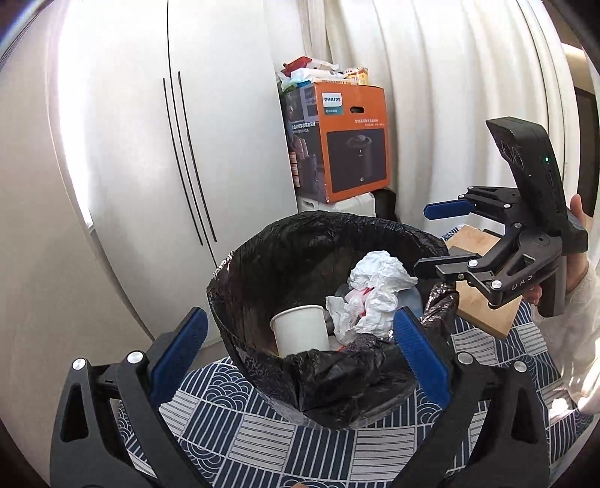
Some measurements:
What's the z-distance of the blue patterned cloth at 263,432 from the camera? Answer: 21.8 cm
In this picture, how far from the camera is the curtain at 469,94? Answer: 58.3 cm
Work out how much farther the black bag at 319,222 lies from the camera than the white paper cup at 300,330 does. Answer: 8.5 cm
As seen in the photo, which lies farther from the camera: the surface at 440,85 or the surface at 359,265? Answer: The surface at 440,85
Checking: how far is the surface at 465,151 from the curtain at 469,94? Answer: 25.3 cm
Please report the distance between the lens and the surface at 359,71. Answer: 86.2 cm
